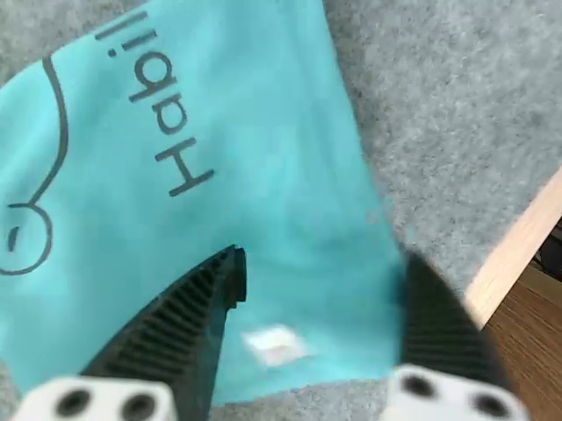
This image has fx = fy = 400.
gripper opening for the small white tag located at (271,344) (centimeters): 2.1
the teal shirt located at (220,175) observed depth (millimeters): 143
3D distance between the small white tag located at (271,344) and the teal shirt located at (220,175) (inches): 2.7
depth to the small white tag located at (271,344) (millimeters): 157
